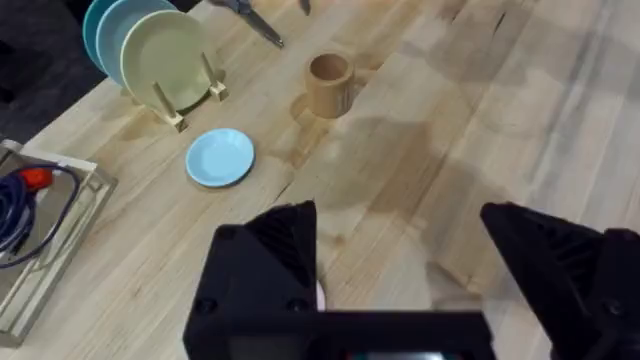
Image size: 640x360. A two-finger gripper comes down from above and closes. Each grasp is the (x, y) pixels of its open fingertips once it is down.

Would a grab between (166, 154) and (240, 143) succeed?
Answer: No

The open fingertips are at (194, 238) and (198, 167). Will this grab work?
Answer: No

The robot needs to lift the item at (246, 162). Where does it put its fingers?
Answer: [[186, 177], [257, 144]]

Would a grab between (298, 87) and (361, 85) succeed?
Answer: Yes

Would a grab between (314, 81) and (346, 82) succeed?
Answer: No

